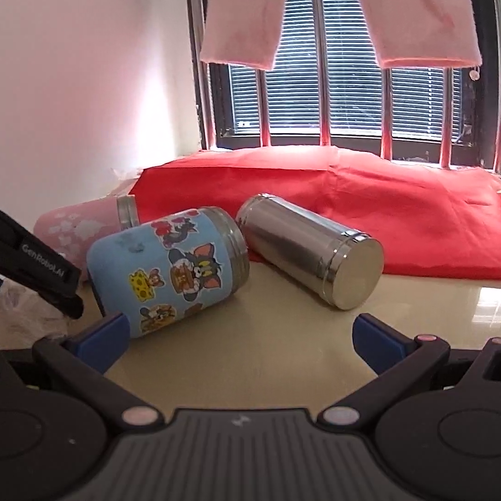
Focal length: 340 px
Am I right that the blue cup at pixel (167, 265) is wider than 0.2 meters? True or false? false
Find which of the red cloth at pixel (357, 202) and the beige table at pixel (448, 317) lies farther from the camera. the red cloth
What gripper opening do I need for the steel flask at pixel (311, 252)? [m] 0.060 meters
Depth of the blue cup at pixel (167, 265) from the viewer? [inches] 9.2 inches
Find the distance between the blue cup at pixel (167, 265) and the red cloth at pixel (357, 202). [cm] 29.2 centimeters
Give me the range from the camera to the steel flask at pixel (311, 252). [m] 0.271 meters
